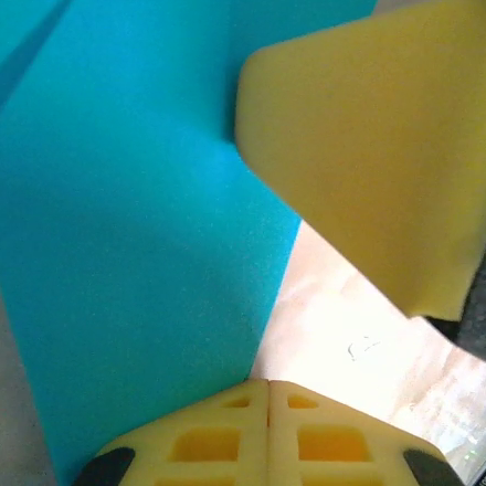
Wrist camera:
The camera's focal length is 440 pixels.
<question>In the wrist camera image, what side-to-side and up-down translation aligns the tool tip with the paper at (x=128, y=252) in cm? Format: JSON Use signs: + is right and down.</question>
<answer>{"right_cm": -1.9, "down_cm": -4.6}</answer>
